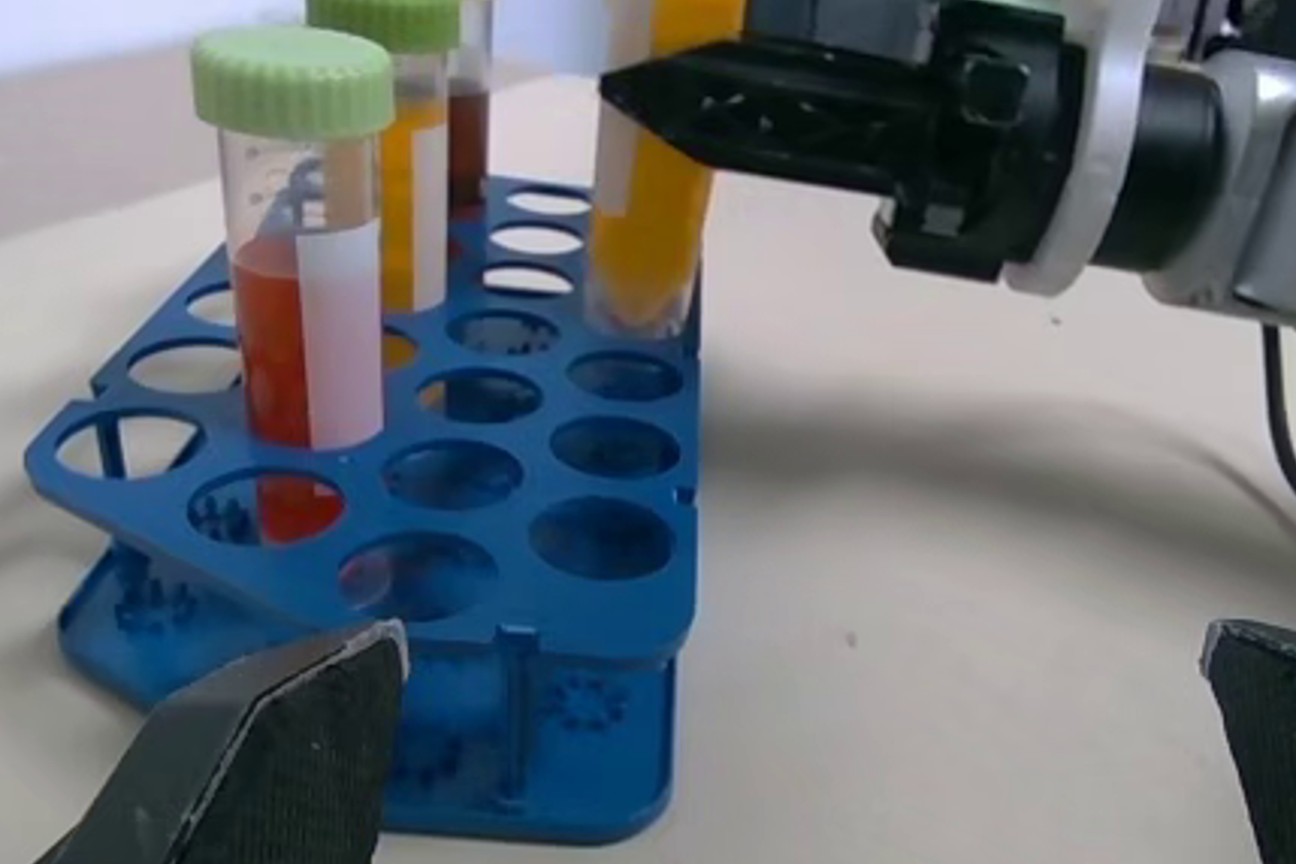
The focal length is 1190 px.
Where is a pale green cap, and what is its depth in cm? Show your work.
Position in the image: (306, 86)
Edges: (194, 84), (391, 84)
Size in pixels = 391 - 194 = 197 px
Physical size ≈ 3.3 cm
Distance from the camera = focal length · physical size / size in pixels = 1190 · 3.3 / 197 = 19.9 cm
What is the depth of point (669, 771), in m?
0.237
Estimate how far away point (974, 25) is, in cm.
27.3
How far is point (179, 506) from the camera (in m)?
0.223
